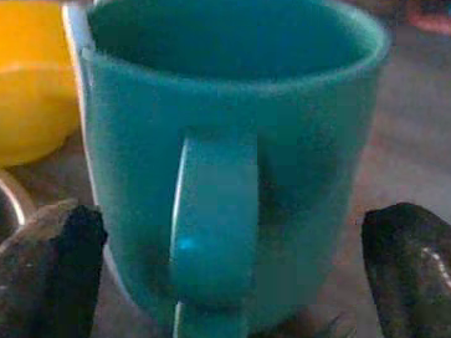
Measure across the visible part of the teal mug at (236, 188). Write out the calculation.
Physical span ≈ 6.3 cm
Opposite edges: (88, 168), (346, 204)
Apparent span = √((346 - 88)² + (204 - 168)²) = 260 px
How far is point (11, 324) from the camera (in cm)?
6.1
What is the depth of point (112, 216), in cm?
12.0
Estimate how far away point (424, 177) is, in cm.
22.7
